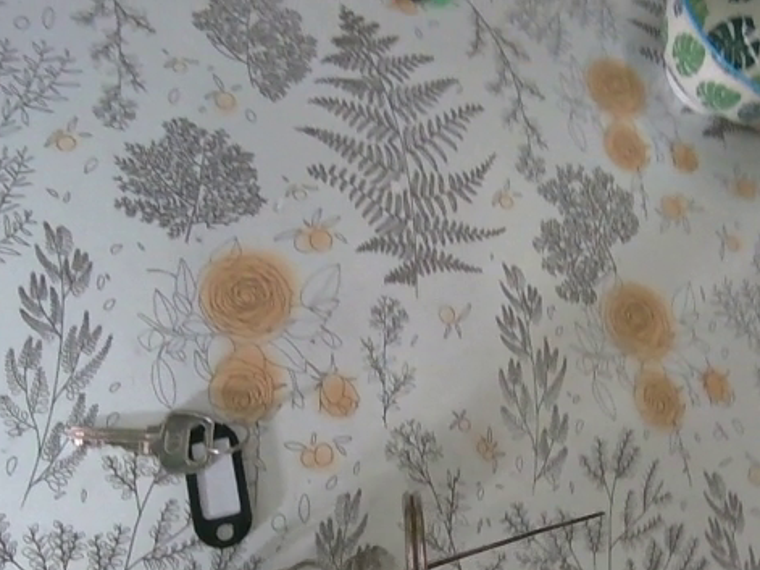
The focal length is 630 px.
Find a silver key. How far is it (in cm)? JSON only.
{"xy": [167, 441], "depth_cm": 24.1}
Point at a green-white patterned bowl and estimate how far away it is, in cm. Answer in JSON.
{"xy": [754, 55], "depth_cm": 38.8}
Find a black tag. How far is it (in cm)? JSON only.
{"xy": [220, 502], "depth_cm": 24.2}
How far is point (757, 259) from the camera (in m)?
0.361
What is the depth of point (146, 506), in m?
0.236
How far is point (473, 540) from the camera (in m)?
0.268
